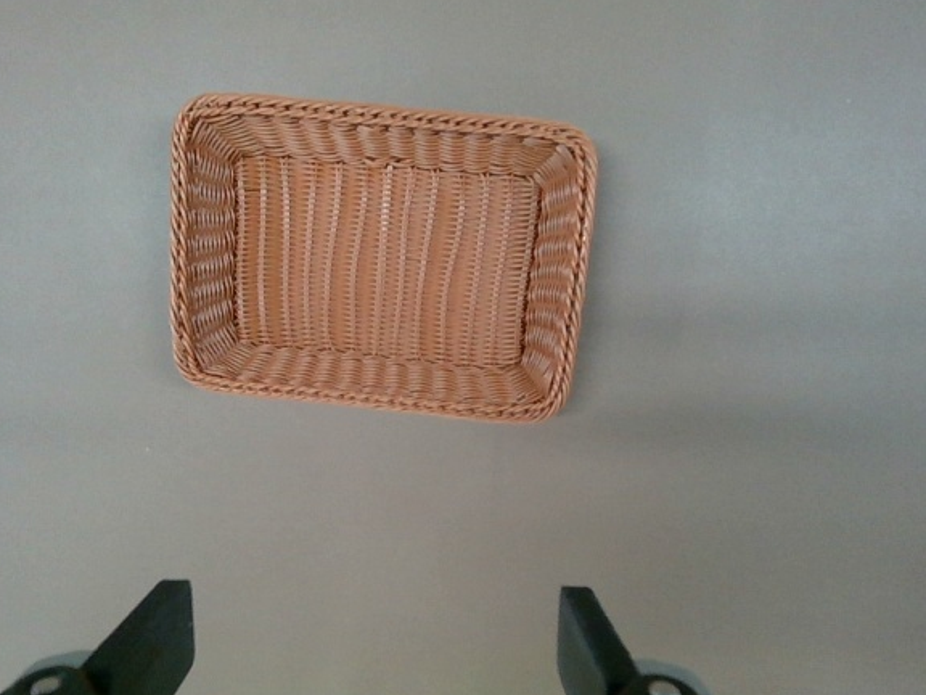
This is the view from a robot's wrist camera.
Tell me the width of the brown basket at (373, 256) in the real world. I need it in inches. 9.5 inches
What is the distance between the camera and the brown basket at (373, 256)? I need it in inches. 22.4 inches
